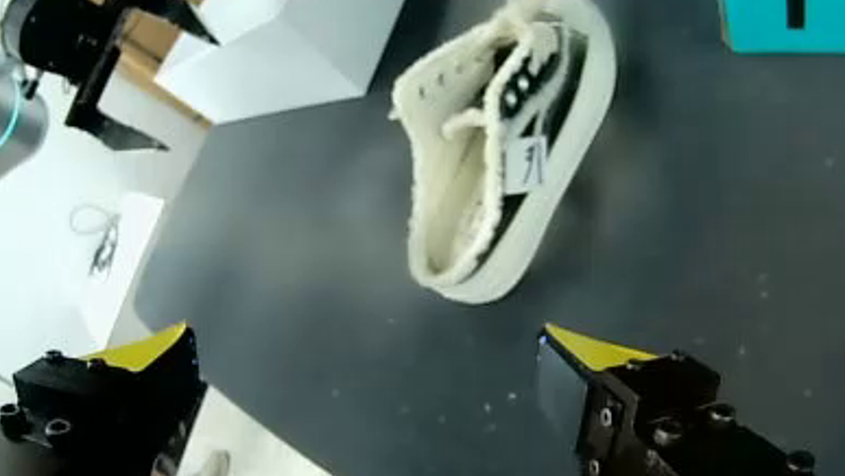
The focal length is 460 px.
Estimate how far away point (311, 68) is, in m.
0.510
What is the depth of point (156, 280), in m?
0.666
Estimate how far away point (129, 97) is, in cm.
141.6
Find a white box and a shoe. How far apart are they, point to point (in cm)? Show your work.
White box: pixel (302, 14), depth ~ 46.1 cm
Shoe: pixel (501, 112), depth ~ 26.4 cm
Difference across the image ~ 19.7 cm
Depth difference = 46.1 - 26.4 = 19.7 cm
Total distance = sqrt(difference across the image**2 + depth difference**2) = sqrt(19.7**2 + 19.7**2) = 27.9 cm
